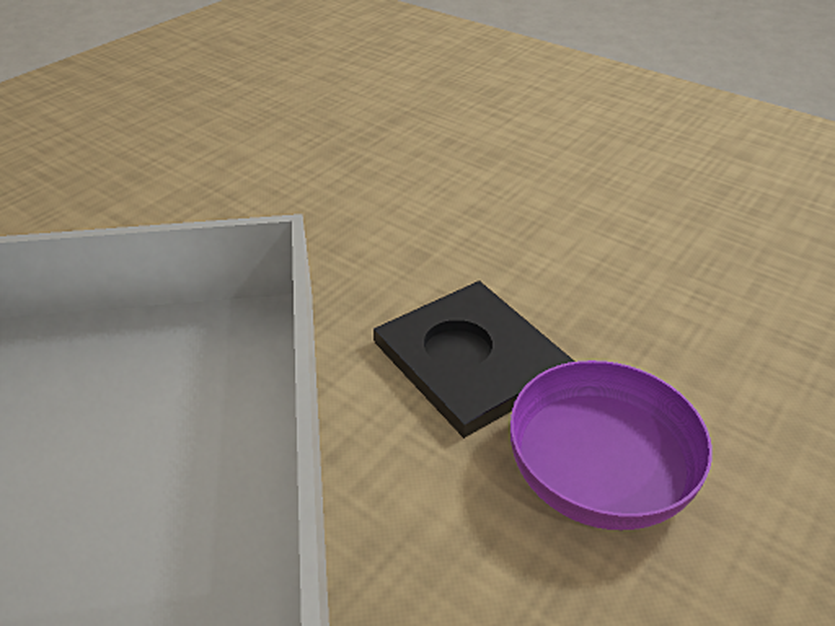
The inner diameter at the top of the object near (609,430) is 3 inches.
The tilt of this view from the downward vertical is 48°.
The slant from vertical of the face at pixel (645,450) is 90°.
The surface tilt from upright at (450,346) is 90°.
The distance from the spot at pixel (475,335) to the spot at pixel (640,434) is 4 inches.
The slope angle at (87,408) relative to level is 0°.
